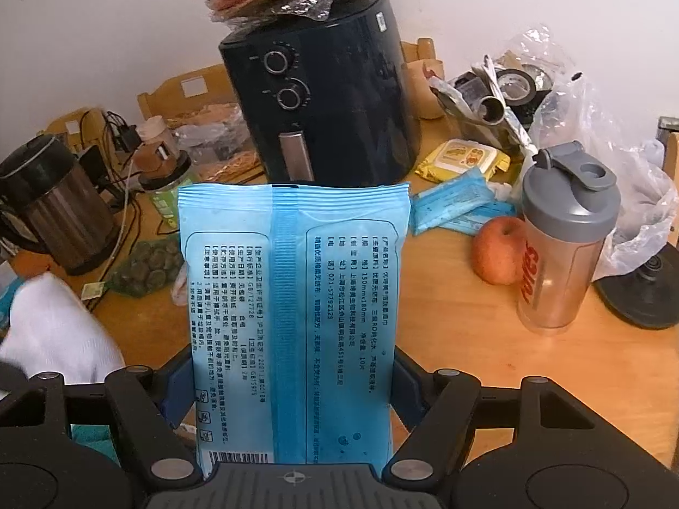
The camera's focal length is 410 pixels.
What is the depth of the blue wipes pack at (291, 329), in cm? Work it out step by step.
Actual size ≈ 6.3 cm
Opposite edges: (190, 329), (395, 329)
Apparent size = 395 - 190 = 205 px
Depth = focal length × actual size / apparent size = 410 × 6.3 / 205 = 12.6 cm
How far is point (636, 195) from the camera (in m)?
0.342
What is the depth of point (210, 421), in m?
0.123
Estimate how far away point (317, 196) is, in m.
0.121
